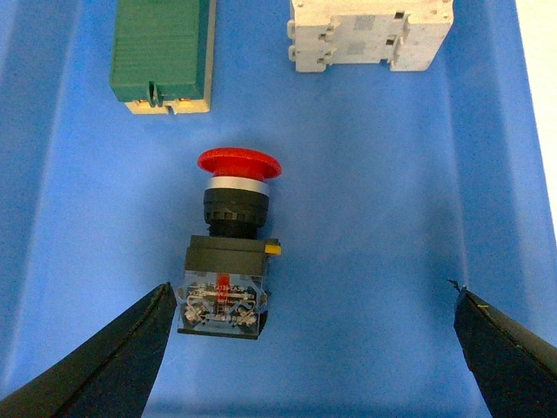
Query: How far does the camera sit from the green terminal block at (x=163, y=52)?
[A] 28.2 centimeters
[B] 5.8 centimeters
[C] 16.6 centimeters
[D] 9.8 centimeters
Result: C
Query: Camera-to-blue tray at (x=392, y=219) range?
[A] 111.0 centimeters
[B] 32.2 centimeters
[C] 17.4 centimeters
[D] 59.8 centimeters
Result: C
Query: I want the depth gap: how far behind the button at (x=228, y=248) is the surface at (x=187, y=14)?
[A] 2.9 centimeters
[B] 1.4 centimeters
[C] 0.3 centimeters
[D] 0.7 centimeters
Result: A
Query: As seen in the photo, which lies farther from the camera: the surface at (x=241, y=303) or the surface at (x=244, y=349)?
[A] the surface at (x=241, y=303)
[B] the surface at (x=244, y=349)
Result: B
Query: Let me know the depth of the white component at (x=370, y=36).
[A] 17.1 centimeters
[B] 27.0 centimeters
Result: A
